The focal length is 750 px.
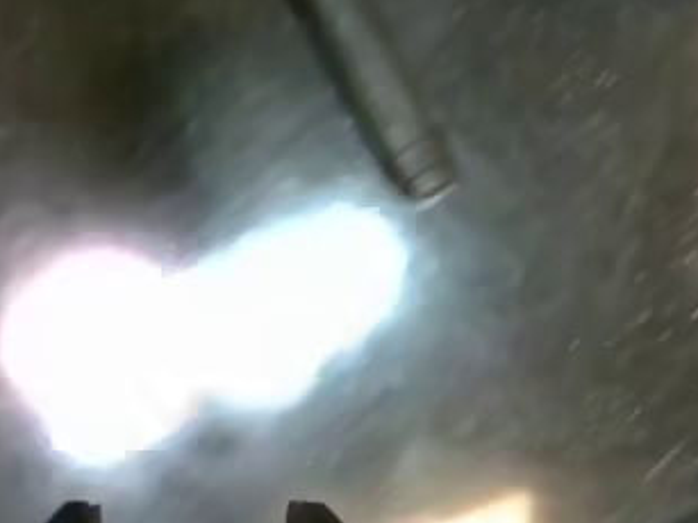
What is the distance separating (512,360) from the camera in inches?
9.24

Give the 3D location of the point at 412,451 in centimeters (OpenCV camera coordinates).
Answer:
(1.8, 5.8, 23.5)

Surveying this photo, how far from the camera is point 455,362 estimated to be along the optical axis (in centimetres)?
23.1

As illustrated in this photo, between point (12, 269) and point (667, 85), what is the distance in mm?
187

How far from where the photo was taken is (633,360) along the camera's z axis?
9.57 inches

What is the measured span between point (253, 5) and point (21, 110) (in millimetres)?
67

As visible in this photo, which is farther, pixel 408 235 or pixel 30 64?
pixel 408 235

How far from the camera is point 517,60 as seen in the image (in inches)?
8.41

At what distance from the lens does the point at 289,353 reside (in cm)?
21.9

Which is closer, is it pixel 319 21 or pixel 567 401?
pixel 319 21

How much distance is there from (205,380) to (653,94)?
14.7 cm

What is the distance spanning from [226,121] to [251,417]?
8.7cm

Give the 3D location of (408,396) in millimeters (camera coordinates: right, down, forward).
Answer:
(17, 41, 230)

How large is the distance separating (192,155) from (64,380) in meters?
0.07

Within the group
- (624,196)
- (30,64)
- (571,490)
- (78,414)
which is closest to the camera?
(30,64)

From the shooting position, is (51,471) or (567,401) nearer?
(51,471)

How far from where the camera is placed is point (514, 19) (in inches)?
8.30

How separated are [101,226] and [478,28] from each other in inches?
4.48

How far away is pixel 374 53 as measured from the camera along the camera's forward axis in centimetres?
20.3

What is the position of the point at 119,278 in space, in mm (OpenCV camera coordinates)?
(-64, 5, 202)

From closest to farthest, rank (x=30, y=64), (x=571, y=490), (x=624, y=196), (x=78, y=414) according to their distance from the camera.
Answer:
1. (x=30, y=64)
2. (x=78, y=414)
3. (x=624, y=196)
4. (x=571, y=490)

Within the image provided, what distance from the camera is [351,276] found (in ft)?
0.71

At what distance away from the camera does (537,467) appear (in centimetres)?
24.6
